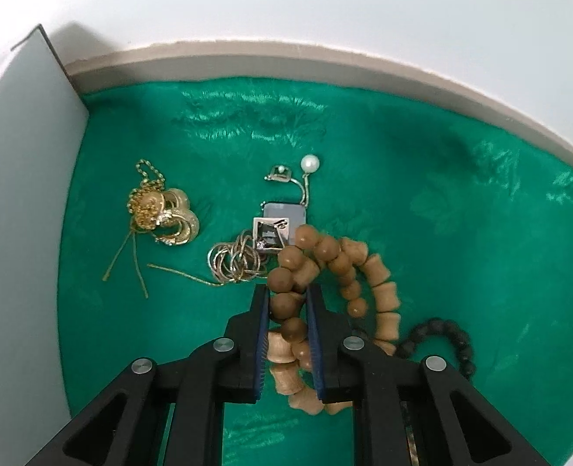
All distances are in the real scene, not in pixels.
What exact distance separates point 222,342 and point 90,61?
20.8 cm

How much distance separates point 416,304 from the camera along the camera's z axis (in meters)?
0.149

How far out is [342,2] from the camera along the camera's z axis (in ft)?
0.370

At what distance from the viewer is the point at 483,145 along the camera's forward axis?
0.169 meters

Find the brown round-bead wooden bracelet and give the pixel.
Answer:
(334, 258)

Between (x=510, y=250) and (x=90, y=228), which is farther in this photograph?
(x=510, y=250)

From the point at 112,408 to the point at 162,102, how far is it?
0.576 feet

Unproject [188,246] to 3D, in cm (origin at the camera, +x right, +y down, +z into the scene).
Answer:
(-5.5, 0.8, 14.5)

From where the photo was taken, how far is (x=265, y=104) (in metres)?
0.158

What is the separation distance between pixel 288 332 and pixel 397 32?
189 millimetres

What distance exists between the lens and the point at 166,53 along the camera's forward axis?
136mm

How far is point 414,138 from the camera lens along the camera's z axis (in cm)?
16.8

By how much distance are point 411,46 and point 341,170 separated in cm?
10.5

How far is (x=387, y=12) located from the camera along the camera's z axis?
11.5 cm

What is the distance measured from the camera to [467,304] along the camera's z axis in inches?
6.01

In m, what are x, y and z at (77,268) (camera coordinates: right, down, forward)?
(-0.132, 0.024, 0.132)

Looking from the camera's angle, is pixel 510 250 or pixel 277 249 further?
pixel 510 250
